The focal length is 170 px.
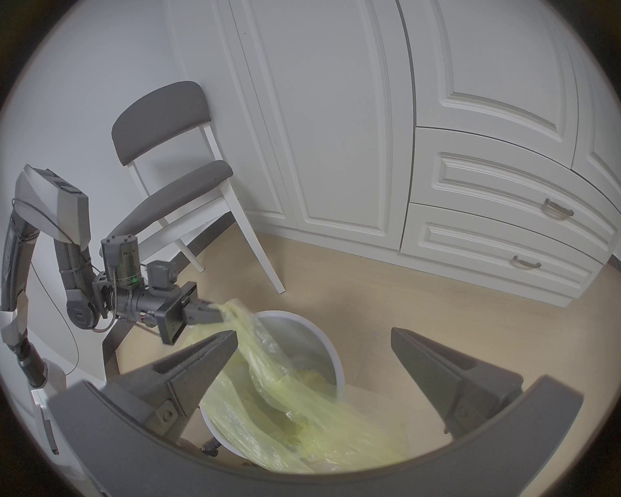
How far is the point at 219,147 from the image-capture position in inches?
22.80

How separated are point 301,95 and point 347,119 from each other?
13.3 centimetres

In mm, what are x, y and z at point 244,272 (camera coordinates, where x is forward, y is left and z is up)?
(706, 290, -102)

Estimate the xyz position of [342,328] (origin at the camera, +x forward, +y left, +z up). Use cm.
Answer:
(45.4, -9.3, -23.1)

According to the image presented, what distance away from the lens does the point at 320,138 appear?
389mm

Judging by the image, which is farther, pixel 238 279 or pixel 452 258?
pixel 238 279

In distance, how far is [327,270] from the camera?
24.58 inches

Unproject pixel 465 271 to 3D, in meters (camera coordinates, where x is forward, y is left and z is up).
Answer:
(0.415, -0.494, -0.073)

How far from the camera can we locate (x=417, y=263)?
20.02 inches

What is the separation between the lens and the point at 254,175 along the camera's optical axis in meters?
0.601

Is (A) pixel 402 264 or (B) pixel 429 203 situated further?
(A) pixel 402 264

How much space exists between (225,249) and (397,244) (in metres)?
0.833

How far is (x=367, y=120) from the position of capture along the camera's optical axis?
302 mm

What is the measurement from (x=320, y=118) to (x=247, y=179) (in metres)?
0.405

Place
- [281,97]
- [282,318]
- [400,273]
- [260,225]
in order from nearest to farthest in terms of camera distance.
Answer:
[282,318] < [281,97] < [400,273] < [260,225]

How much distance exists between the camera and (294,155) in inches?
18.18

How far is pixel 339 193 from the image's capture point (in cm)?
48.3

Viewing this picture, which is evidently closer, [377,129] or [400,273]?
[377,129]

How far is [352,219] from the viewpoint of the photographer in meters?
0.522

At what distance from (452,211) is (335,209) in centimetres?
33.7

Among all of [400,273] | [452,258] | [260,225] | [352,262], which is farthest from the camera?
[260,225]

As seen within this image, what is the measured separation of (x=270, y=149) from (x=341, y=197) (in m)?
0.275

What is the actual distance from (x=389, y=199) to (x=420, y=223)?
0.350 feet
